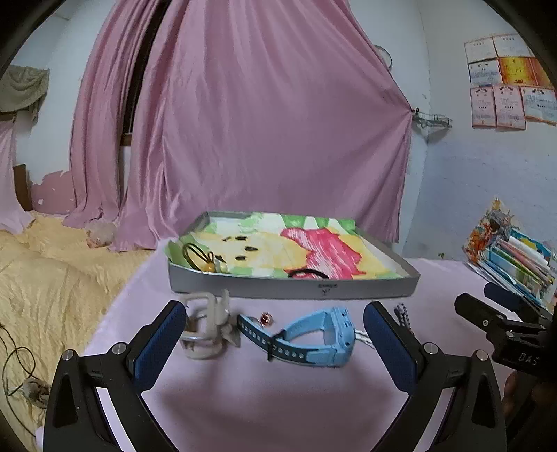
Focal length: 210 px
**Question:** Find the distance between the surface at x=372, y=190 and the camera. Measure in cm. Digits only.
**Answer:** 109.2

**Question:** How long would a straight line from the blue watch at x=313, y=339 to the surface at x=446, y=269 be? Measure in cm. Digits only.
**Answer:** 42.6

**Question:** Which of these is closer to the viewer: the yellow bead at x=209, y=266 or the blue watch at x=313, y=339?
**Answer:** blue watch

**Question:** Find the distance between the grey tray at x=292, y=287 and the camera. Measure in cm. Digits only.
**Answer:** 23.5

**Question:** Of the small red earring at x=265, y=318 and the surface at x=125, y=220, which lies nearer to the camera?
**Answer:** small red earring at x=265, y=318

**Question:** Give the depth of the surface at x=368, y=260 relative to the camera. Measure in cm. Digits only.
**Answer:** 38.0

**Question:** Find the distance between the surface at x=446, y=269 and the camera. Measure in cm. Digits only.
**Answer:** 39.2

